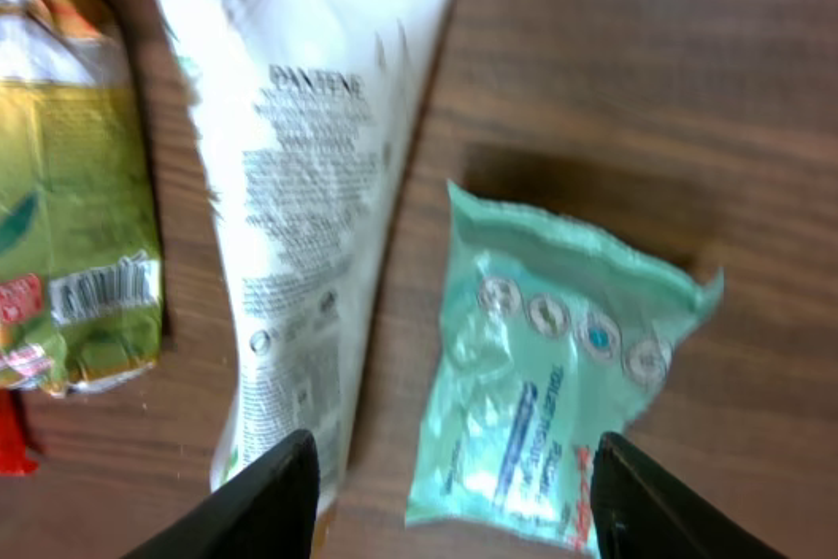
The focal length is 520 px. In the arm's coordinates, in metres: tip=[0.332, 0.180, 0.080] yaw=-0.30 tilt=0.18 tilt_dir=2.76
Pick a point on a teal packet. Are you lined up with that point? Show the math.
Teal packet: at (568, 315)
Spot straight below the gripper: (486, 320)
Gap right in the picture: about 0.023 m
Gap up in the picture: about 0.003 m
Picture right, in the arm's axes = (cos(yaw), sin(yaw)) = (cos(-0.30), sin(-0.30)) = (0.955, -0.296)
Picture up, in the arm's axes = (-sin(yaw), cos(yaw)) = (0.296, 0.955)
Move = gap right * picture right + gap up * picture up = 0.023 * (0.955, -0.296) + 0.003 * (0.296, 0.955) = (0.023, -0.004) m
Goal = tip + move = (0.332, 0.180) + (0.023, -0.004) = (0.355, 0.176) m
Distance to move = sqrt(0.023^2 + (-0.004)^2) = 0.023 m
Lined up (within 0.02 m)? 0.023 >= 0.02, so no
